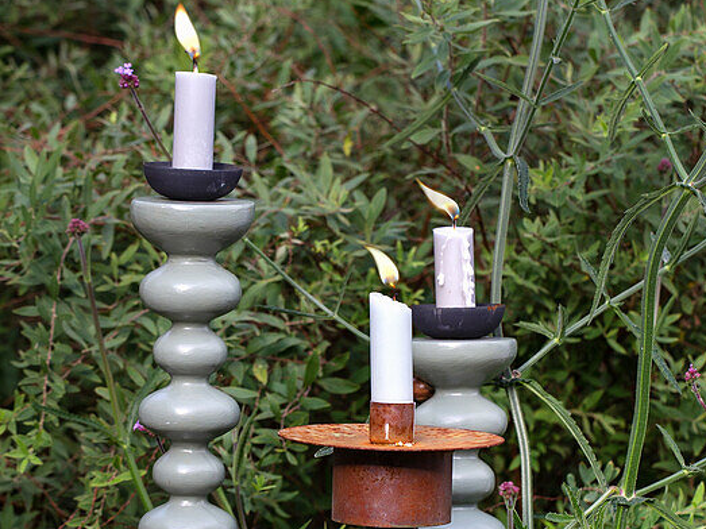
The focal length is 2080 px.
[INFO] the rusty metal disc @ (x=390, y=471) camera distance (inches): 40.7
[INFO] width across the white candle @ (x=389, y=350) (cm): 2.2
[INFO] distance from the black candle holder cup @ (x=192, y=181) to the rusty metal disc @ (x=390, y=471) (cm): 19.7
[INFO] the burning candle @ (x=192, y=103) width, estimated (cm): 2.2
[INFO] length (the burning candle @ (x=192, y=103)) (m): 0.089
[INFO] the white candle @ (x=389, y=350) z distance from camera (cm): 105.9
